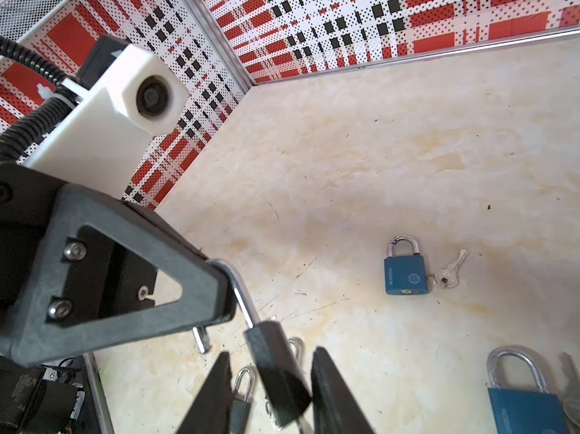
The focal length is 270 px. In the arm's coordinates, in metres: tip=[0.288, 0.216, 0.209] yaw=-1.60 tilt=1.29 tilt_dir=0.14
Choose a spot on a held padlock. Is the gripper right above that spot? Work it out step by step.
Held padlock: pixel (273, 377)
Spot straight below the gripper: (265, 368)
Gap right in the picture ≈ 0.007 m
Gap up in the picture ≈ -0.006 m
Picture right, in the arm's axes = (cos(yaw), sin(yaw)) = (cos(-1.60), sin(-1.60)) = (-0.029, -1.000)
Picture up, in the arm's axes = (-sin(yaw), cos(yaw)) = (1.000, -0.029)
Move = gap right * picture right + gap up * picture up = 0.007 * (-0.029, -1.000) + (-0.006) * (1.000, -0.029) = (-0.006, -0.007) m
Goal = tip + move = (0.288, 0.216) + (-0.006, -0.007) = (0.282, 0.209) m
Distance to move = sqrt((-0.006)^2 + (-0.007)^2) = 0.009 m
Lined up (within 0.02 m)? 0.009 < 0.02, so yes
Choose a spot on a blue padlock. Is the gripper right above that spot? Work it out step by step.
Blue padlock: pixel (404, 274)
Spot straight below the gripper: (265, 368)
Gap right in the picture ≈ 0.055 m
Gap up in the picture ≈ 0.118 m
Picture right, in the arm's axes = (cos(yaw), sin(yaw)) = (cos(-1.60), sin(-1.60)) = (-0.029, -1.000)
Picture up, in the arm's axes = (-sin(yaw), cos(yaw)) = (1.000, -0.029)
Move = gap right * picture right + gap up * picture up = 0.055 * (-0.029, -1.000) + 0.118 * (1.000, -0.029) = (0.116, -0.058) m
Goal = tip + move = (0.288, 0.216) + (0.116, -0.058) = (0.404, 0.158) m
Distance to move = sqrt(0.116^2 + (-0.058)^2) = 0.130 m
Lined up (within 0.02 m)? 0.130 >= 0.02, so no
